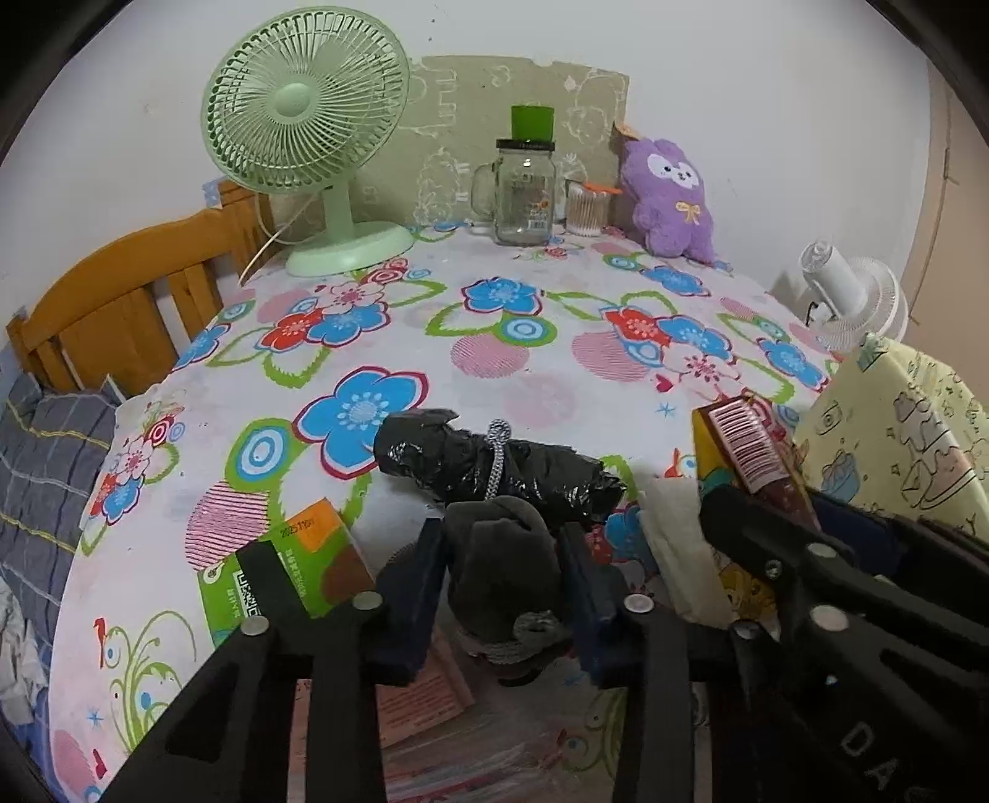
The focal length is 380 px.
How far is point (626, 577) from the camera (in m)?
0.148
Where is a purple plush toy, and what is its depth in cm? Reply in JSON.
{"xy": [671, 197], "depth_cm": 42.0}
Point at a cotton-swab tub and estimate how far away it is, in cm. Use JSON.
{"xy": [585, 213], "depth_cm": 47.6}
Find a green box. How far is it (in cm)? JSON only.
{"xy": [292, 566], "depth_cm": 12.3}
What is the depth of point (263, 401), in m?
0.223
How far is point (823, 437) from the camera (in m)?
0.161
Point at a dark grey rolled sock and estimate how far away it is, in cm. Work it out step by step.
Location: (501, 556)
Edges: (450, 575), (557, 562)
Size in pixels = √((557 − 450)² + (575 − 562)²) = 108 px
True size ≈ 2.9 cm
Distance from the camera = focal length × true size / size in pixels = 380 × 2.9 / 108 = 10.2 cm
